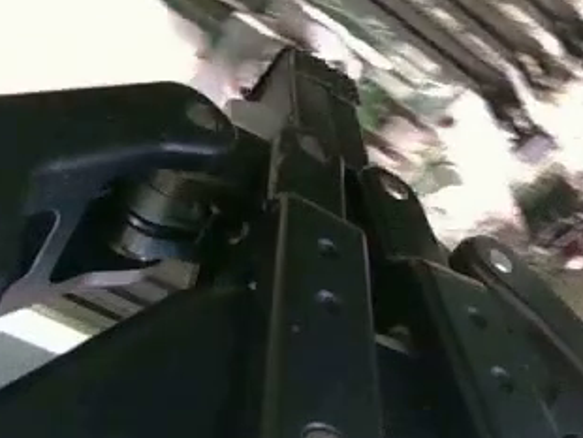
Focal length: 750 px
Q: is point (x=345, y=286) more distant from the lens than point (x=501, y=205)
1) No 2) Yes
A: 1
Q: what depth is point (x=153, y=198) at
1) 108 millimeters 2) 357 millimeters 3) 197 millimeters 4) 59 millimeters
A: 1
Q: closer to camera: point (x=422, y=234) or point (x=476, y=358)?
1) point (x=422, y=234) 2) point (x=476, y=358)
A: 2
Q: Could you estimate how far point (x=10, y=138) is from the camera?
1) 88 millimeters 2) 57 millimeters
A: 1
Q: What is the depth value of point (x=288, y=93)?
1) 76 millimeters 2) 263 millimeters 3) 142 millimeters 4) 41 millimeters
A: 3
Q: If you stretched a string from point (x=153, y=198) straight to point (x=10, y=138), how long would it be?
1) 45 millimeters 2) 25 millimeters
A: 2
